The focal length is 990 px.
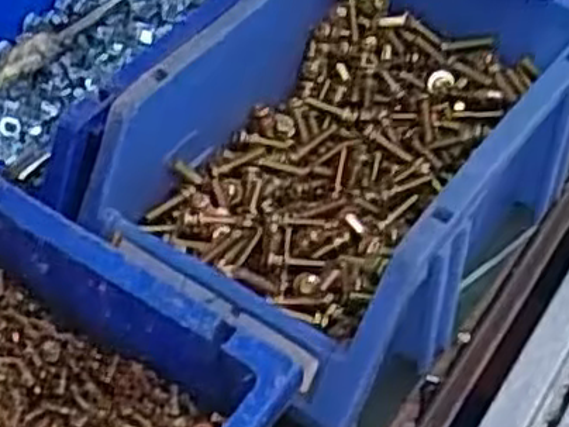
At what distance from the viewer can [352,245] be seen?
36.2cm

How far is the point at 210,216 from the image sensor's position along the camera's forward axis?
36.2 centimetres

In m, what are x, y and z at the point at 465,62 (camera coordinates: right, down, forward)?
(0.071, -0.060, 0.391)

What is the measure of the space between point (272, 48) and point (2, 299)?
13.9 cm

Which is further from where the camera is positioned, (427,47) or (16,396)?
(427,47)

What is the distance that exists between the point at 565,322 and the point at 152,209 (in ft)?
0.561

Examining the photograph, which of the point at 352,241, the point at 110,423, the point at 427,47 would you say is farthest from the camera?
the point at 427,47

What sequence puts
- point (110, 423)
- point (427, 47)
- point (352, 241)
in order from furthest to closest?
point (427, 47) > point (352, 241) > point (110, 423)

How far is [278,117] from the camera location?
1.290ft

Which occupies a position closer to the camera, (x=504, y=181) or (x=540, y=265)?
(x=504, y=181)

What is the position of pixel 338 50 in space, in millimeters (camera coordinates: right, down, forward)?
(22, -68, 407)

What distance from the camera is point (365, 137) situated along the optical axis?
0.388 metres

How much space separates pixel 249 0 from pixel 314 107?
0.177 ft

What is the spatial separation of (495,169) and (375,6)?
117 mm

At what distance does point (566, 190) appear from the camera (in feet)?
1.336

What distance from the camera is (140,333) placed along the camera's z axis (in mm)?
335

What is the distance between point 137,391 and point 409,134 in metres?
0.151

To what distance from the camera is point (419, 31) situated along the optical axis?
1.312ft

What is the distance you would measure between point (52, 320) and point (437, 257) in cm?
13.9

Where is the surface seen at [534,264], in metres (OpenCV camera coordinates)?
(0.100, 0.020, 0.398)

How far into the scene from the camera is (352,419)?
305mm

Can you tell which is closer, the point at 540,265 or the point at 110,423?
the point at 110,423

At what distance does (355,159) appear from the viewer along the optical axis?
38.0 centimetres
